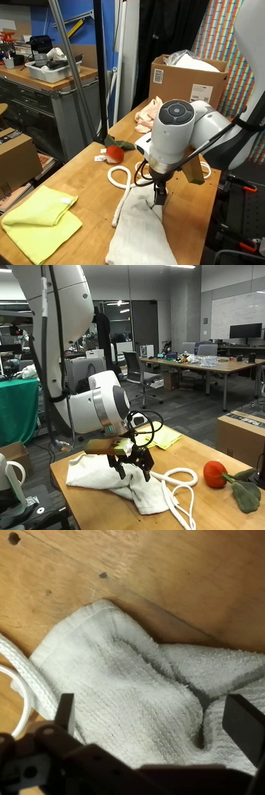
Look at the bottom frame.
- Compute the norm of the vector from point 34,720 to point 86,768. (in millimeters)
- about 195 mm
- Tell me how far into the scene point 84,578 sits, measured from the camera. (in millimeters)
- about 216 mm
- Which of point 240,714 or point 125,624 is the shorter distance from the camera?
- point 240,714
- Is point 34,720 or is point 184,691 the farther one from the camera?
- point 34,720
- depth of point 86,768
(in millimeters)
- about 85 mm
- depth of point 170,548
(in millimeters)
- about 203 mm
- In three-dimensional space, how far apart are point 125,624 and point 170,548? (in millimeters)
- about 61 mm
